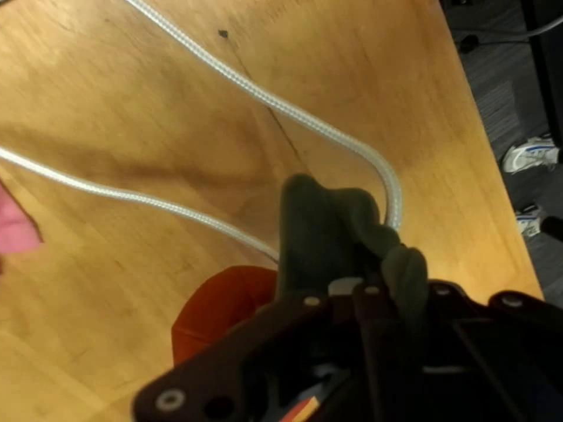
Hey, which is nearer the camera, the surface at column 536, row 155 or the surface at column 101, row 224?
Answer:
The surface at column 101, row 224
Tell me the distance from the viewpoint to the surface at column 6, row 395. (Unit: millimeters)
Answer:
About 315 millimeters
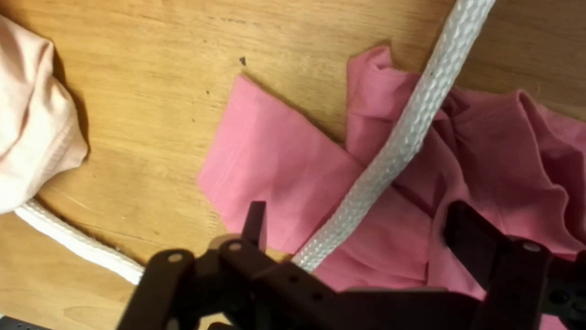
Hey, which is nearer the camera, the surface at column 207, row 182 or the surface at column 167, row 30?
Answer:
The surface at column 167, row 30
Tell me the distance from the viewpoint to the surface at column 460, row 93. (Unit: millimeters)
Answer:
About 157 millimeters
